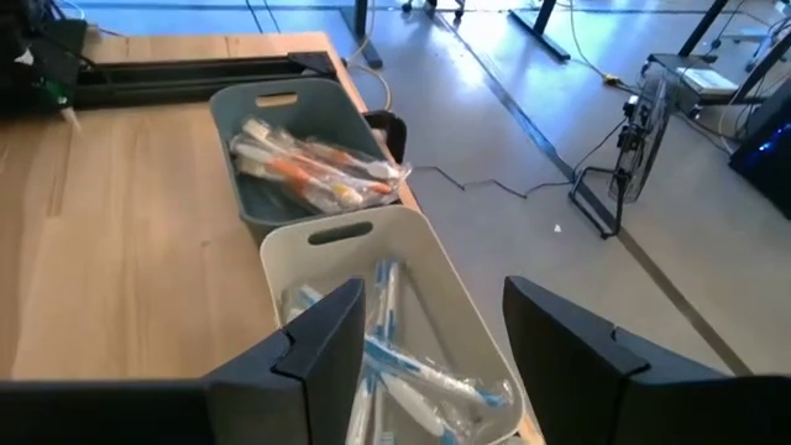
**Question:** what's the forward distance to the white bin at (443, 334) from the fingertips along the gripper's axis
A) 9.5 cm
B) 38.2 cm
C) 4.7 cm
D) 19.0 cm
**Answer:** D)

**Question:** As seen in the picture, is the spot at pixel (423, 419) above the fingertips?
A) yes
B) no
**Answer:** B)

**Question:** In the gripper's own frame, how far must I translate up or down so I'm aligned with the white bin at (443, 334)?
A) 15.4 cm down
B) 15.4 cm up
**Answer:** A)

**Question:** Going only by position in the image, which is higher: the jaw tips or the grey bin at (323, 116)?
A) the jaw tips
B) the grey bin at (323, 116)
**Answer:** B)

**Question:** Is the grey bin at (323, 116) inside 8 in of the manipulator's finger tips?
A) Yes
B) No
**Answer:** B)

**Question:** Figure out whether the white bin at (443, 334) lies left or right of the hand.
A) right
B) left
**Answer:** A)

